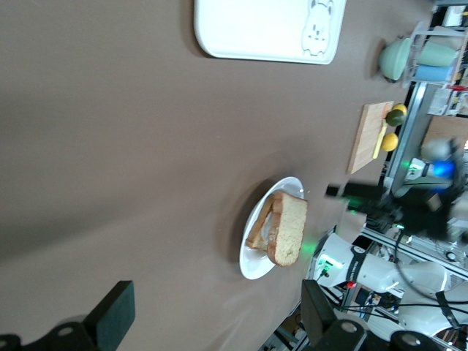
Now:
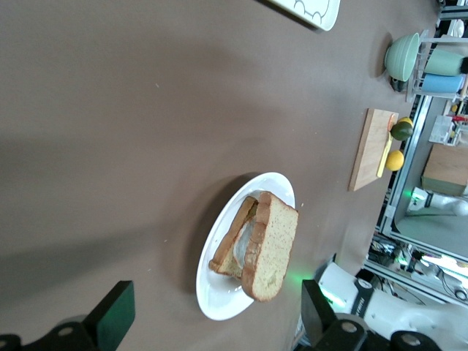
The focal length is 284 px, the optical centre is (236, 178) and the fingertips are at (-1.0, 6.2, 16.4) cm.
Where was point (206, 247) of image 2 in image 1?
[244, 231]
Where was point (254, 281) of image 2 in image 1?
[275, 252]
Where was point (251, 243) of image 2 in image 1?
[271, 227]
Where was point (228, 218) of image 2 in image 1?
[257, 210]
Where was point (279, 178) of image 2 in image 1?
[292, 179]
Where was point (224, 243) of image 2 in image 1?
[255, 227]
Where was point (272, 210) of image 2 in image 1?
[284, 203]
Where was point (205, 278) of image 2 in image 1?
[244, 251]
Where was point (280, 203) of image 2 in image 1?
[290, 197]
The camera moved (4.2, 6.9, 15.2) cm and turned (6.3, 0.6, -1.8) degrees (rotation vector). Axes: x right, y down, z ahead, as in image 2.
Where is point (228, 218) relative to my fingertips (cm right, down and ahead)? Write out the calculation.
Same point in image 1: (257, 210)
Lens distortion: small
Without the rotation = (257, 210) rotated by (-6.3, -0.6, 1.8) degrees = (253, 243)
Shift in x = 253 - 228 = 25 px
Pixels from centre = 253 - 236 = 17 px
Depth = (focal length * move right - pixels from centre * move ahead) / shift = (284 * 4.2 - 17 * 15.2) / 25 = (1192.8 - 258.4) / 25 = 934.4 / 25 = 37.4 cm
Right of the camera = (x - centre x) * depth / focal length = (228 - 236) * 37.4 / 284 = -1.1 cm
Down from the camera = (y - centre y) * depth / focal length = (218 - 178) * 37.4 / 284 = 5.3 cm
Offset = (right, down, depth) - fingertips = (-1.1, 5.3, 37.4) - (-1.0, 6.2, 16.4) = (-0.1, -0.9, 21.0) cm
If I closed now, would that point be between the fingertips? no
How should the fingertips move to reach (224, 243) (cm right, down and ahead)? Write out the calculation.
Same point in image 1: (255, 227)
Lens distortion: small
Without the rotation = (255, 227) rotated by (-6.3, -0.6, 1.8) degrees = (250, 260)
Shift in x = 250 - 224 = 26 px
Pixels from centre = 250 - 236 = 14 px
Depth = (focal length * move right - pixels from centre * move ahead) / shift = (284 * 4.2 - 14 * 15.2) / 26 = (1192.8 - 212.8) / 26 = 980 / 26 = 37.7 cm
Right of the camera = (x - centre x) * depth / focal length = (224 - 236) * 37.7 / 284 = -1.6 cm
Down from the camera = (y - centre y) * depth / focal length = (243 - 178) * 37.7 / 284 = 8.6 cm
Offset = (right, down, depth) - fingertips = (-1.6, 8.6, 37.7) - (-1.0, 6.2, 16.4) = (-0.6, 2.4, 21.3) cm
If I closed now, would that point be between the fingertips? no
